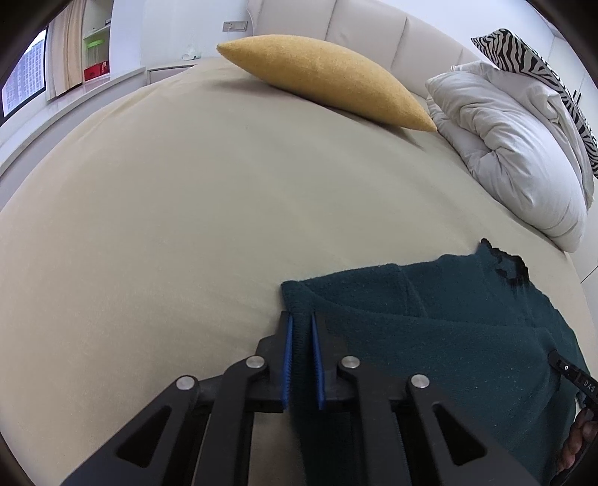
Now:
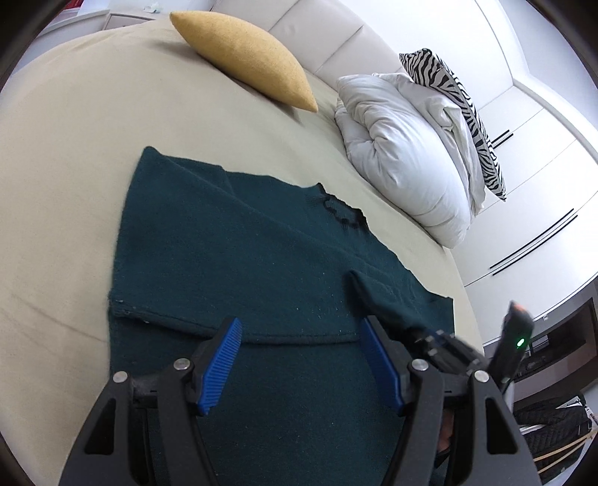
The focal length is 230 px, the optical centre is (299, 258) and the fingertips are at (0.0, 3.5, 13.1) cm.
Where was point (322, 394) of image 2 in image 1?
out of view
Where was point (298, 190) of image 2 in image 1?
[473, 260]
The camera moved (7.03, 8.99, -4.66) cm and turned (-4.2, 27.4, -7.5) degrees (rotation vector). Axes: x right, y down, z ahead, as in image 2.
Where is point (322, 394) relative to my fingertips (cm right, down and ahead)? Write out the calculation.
Same point in image 1: out of view, so can't triangulate
Depth by eye ~ 16.3 cm
Right of the camera ~ 1.8 cm
Down from the camera ~ 11.0 cm
Offset = (right, down, depth) - fingertips = (1.8, 11.0, 16.3) - (0.0, 3.5, 13.1) = (1.8, 7.5, 3.2) cm
Is that point where the fingertips would close? no
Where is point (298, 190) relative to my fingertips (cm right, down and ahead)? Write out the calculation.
Same point in image 1: (473, 260)
Lens distortion: too large to triangulate
Depth by eye ~ 28.2 cm
Right of the camera ~ -0.2 cm
Down from the camera ~ -8.6 cm
Offset = (right, down, depth) - fingertips = (-0.2, -8.6, 28.2) - (0.0, 3.5, 13.1) = (-0.2, -12.1, 15.1) cm
Is that point where the fingertips would close? no
